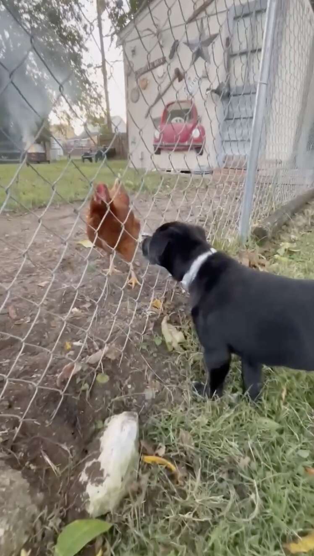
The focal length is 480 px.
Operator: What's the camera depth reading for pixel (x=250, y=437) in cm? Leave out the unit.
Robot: 120.4
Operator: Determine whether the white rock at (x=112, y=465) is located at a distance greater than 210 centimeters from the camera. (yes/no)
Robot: No
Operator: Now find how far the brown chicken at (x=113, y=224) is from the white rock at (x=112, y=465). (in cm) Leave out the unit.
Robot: 84.4
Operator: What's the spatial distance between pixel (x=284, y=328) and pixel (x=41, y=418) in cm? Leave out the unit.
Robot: 63.0
